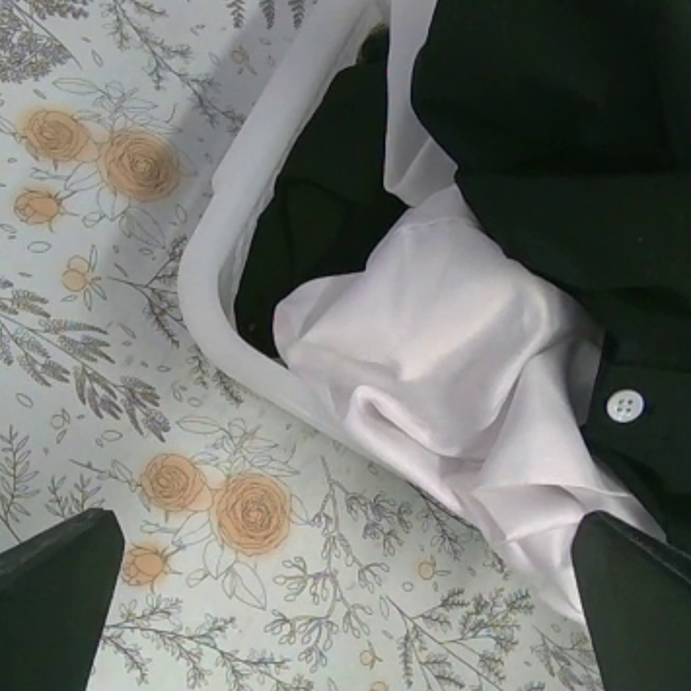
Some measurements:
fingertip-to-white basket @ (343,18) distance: 255 mm.
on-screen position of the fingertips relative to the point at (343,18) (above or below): Below.
